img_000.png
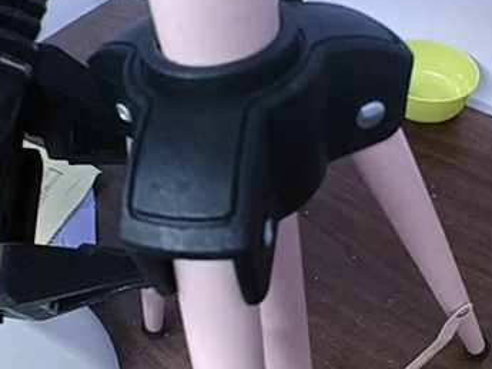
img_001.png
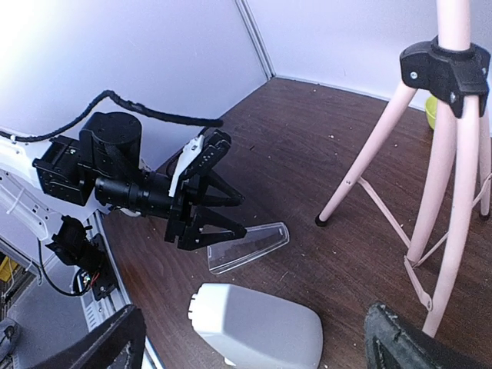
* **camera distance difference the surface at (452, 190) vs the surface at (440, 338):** 4.7 in
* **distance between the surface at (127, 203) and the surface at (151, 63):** 19.2 in
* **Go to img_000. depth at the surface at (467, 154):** 17.7 in
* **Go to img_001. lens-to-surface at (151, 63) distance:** 24.5 in
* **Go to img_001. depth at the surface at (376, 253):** 13.3 in
